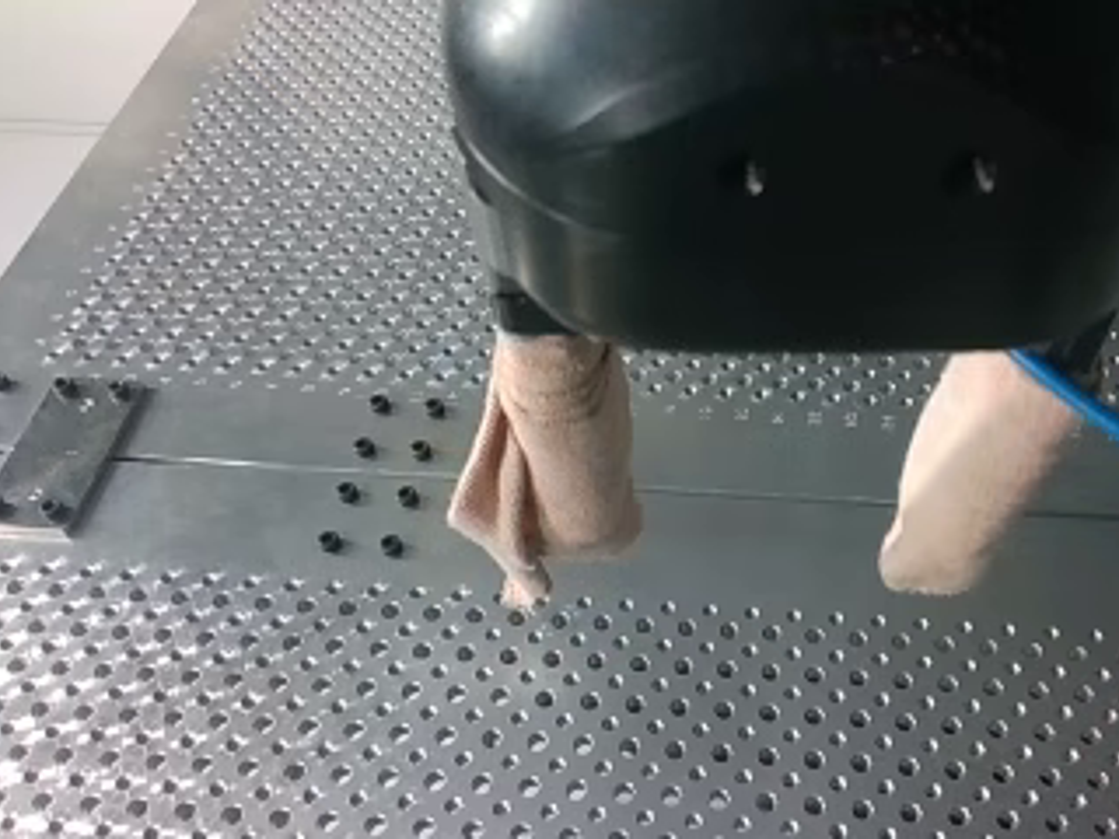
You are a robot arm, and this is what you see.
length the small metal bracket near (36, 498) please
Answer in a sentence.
The span of the small metal bracket near (36, 498) along its longest direction is 0.097 metres.
